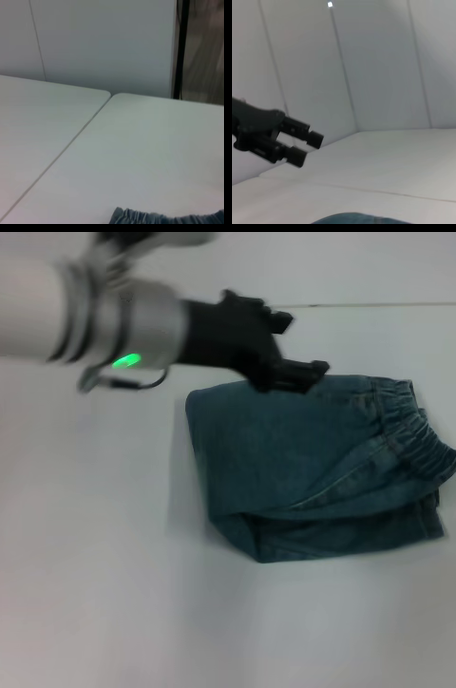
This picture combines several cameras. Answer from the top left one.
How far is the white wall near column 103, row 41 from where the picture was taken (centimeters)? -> Depth: 72.0 cm.
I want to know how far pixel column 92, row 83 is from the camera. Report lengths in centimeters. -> The camera is 80.1 cm from pixel column 92, row 83.
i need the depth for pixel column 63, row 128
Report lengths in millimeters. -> Its depth is about 635 mm.
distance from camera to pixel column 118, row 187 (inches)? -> The camera is 18.6 in from pixel column 118, row 187.
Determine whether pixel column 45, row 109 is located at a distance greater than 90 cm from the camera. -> no
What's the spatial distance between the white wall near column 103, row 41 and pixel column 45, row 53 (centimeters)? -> I get 18.7 cm.
